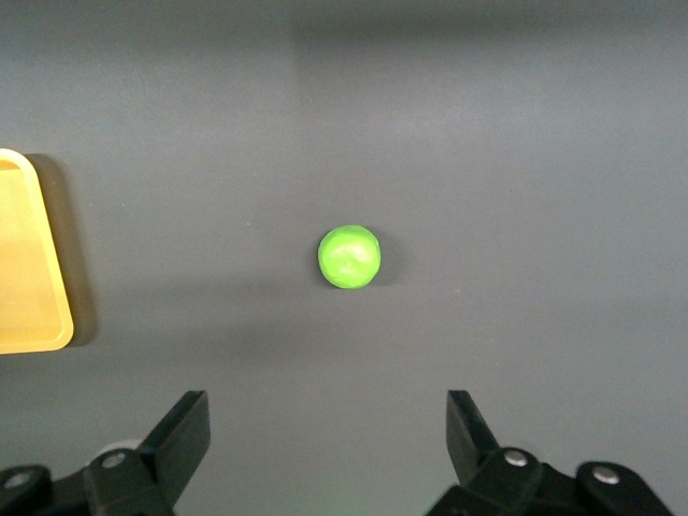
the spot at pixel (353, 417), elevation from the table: 0 mm
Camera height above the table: 540 mm
